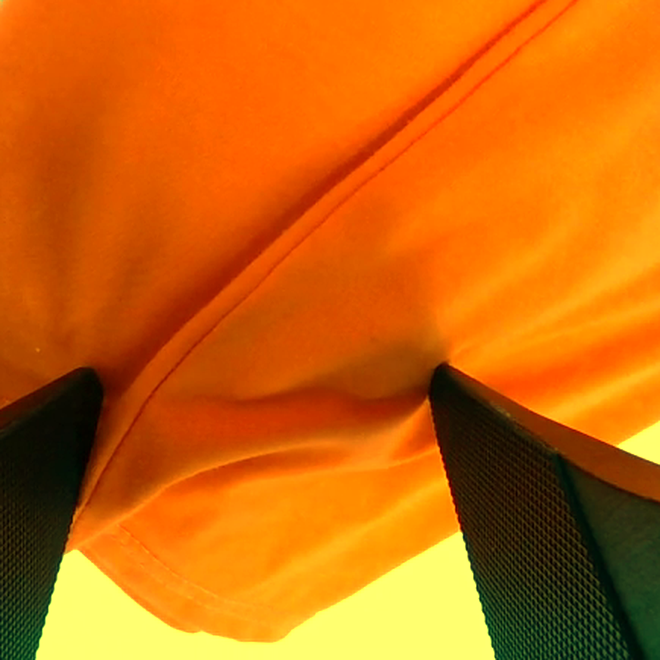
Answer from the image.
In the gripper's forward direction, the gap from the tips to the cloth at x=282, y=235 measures 6 mm.
